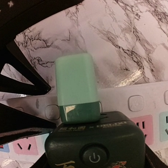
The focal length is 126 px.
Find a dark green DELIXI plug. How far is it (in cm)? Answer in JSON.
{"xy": [94, 144], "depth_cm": 5.8}
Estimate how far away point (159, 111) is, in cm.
11.7
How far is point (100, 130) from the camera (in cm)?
6.2
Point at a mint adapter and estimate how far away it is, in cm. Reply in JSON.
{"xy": [76, 82], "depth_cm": 7.6}
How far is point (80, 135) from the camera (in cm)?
6.0
